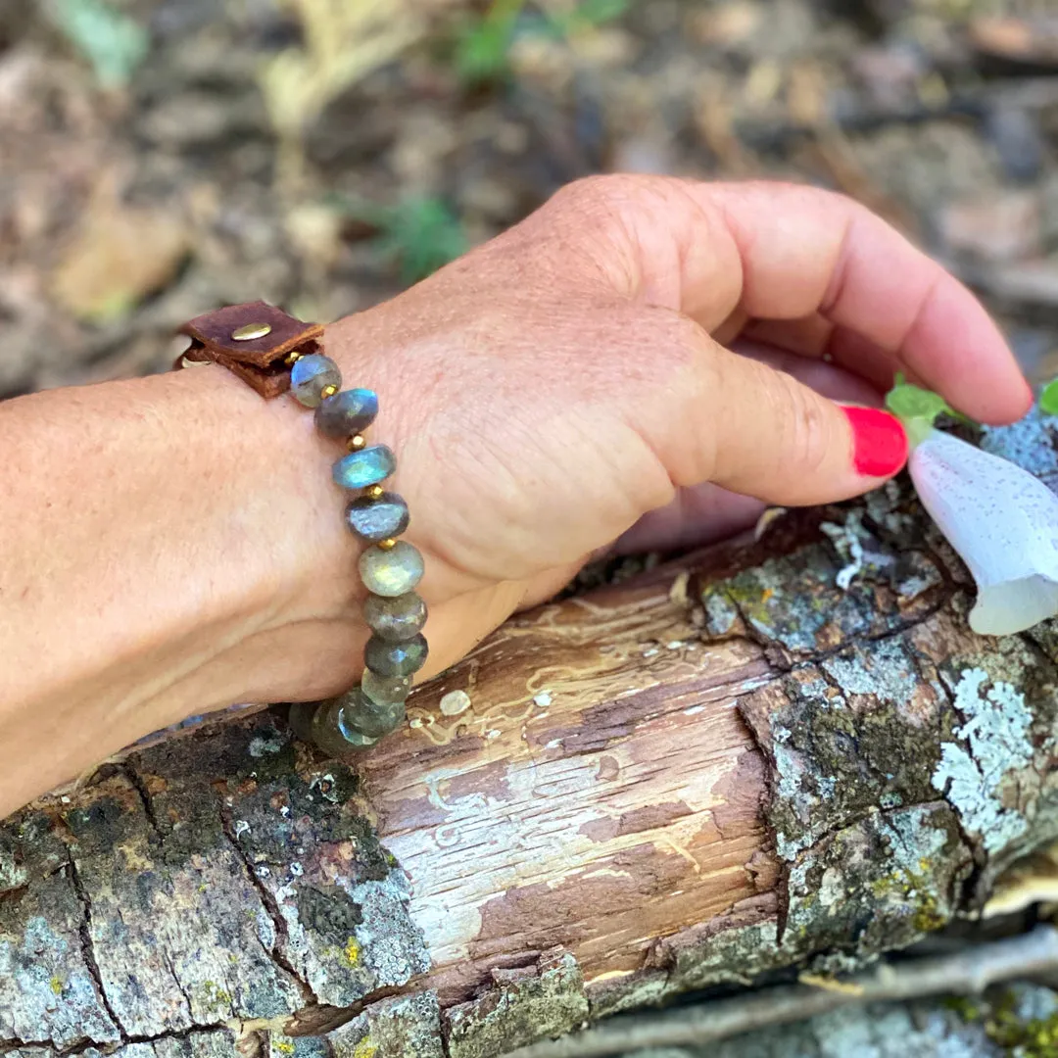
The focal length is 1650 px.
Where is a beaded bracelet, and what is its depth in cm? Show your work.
Position in the image: (367, 514)
Edge pixels: (268, 305), (402, 721)
Apparent size = √((402 - 268)² + (721 - 305)²) = 437 px
Physical size ≈ 7.5 cm
Distance = focal length × physical size / apparent size = 1650 × 7.5 / 437 = 28.3 cm
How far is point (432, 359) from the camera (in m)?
0.294
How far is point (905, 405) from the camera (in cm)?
34.0
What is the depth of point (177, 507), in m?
0.276
